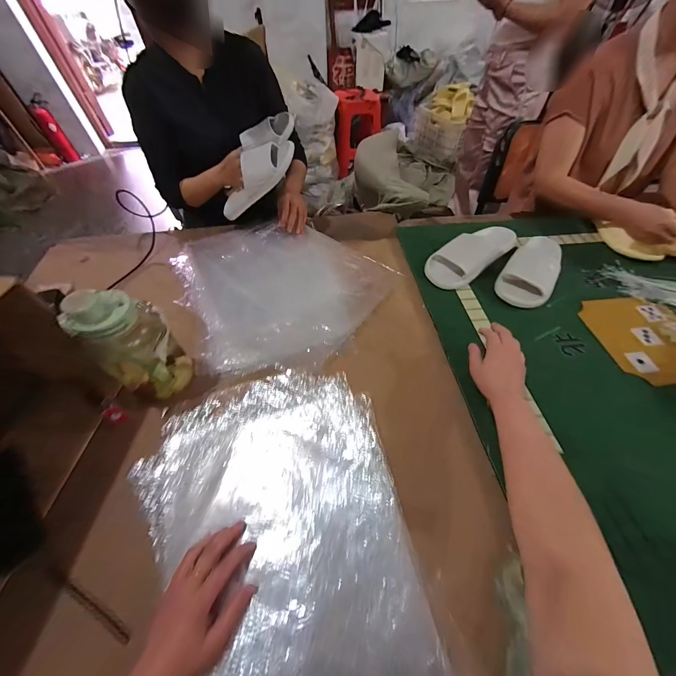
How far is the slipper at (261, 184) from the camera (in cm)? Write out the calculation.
Opposite edges: (291, 141), (228, 220)
Physical size across the view ≈ 26.0 cm
Size in the image = √((291 - 228)² + (220 - 141)²) = 101 px
Focal length ≈ 290 px
Distance = focal length × physical size / size in the image = 290 × 26.0 / 101 = 74.7 cm
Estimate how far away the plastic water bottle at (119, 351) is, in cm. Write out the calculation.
Opposite edges: (80, 289), (180, 392)
Physical size across the view ≈ 22.5 cm
Size in the image = √((180 - 80)² + (392 - 289)²) = 144 px
Distance = focal length × physical size / size in the image = 290 × 22.5 / 144 = 45.3 cm
